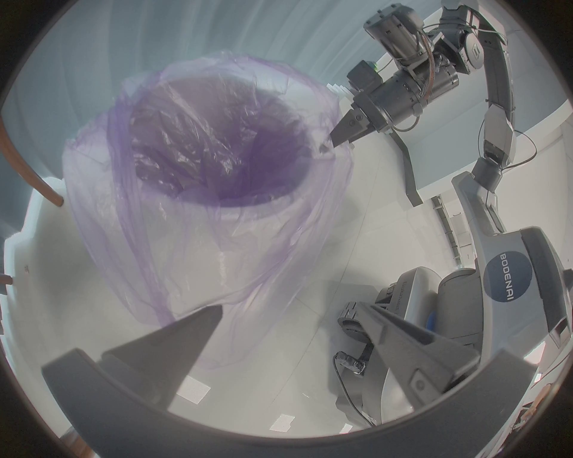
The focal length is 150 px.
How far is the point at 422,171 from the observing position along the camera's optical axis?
1008mm

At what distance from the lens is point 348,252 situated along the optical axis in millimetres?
520

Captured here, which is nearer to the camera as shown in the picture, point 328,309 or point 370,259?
point 328,309

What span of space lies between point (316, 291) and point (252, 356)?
24.5 cm

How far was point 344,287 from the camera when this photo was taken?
1.542 feet

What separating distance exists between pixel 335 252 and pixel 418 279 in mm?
263

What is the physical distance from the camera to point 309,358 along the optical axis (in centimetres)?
35.5

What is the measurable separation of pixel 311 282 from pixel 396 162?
1.443 m

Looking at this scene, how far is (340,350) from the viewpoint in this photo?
15.38 inches

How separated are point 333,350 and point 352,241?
0.374 metres

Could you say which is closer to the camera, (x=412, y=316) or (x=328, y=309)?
(x=412, y=316)

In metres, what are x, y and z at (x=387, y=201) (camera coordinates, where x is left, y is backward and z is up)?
(-0.573, -0.778, 0.158)

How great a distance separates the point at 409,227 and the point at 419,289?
777mm

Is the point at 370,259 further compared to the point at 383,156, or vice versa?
the point at 383,156

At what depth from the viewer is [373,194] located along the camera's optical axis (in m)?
0.722

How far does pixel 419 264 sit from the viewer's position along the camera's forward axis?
2.529 feet

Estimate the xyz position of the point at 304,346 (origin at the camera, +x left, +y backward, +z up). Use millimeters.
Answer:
(-51, -363, -325)

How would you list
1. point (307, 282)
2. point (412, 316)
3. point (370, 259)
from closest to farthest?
point (412, 316)
point (307, 282)
point (370, 259)

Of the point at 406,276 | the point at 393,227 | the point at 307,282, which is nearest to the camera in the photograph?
the point at 406,276

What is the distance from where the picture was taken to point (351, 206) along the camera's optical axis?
1.966 feet

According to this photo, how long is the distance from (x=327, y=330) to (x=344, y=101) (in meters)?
1.641

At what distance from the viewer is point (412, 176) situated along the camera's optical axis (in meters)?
1.080

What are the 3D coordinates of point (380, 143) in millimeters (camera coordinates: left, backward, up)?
(-841, -1139, 768)
